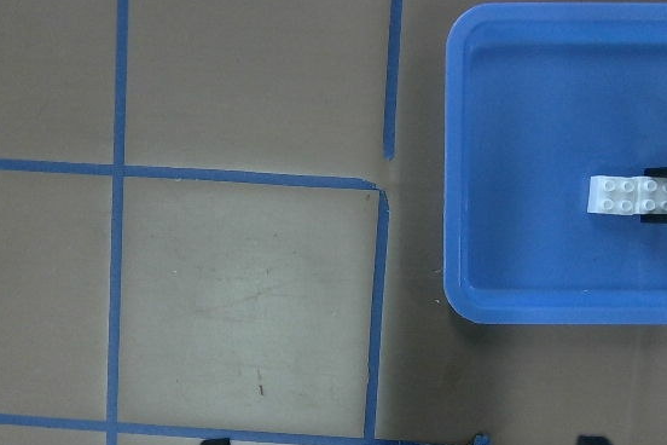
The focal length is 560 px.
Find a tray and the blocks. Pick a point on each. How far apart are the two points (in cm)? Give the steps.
Tray: at (579, 308), depth ~ 47.6 cm
Blocks: at (630, 195), depth ~ 47.6 cm
Difference in the image plane ~ 10.6 cm
Depth difference = 47.6 - 47.6 = 0.0 cm
Straight-line distance = sqrt(difference in the image plane**2 + depth difference**2) = sqrt(10.6**2 + 0.0**2) = 10.6 cm
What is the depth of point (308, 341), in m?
0.515
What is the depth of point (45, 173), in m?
0.508
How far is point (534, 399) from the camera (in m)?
0.514
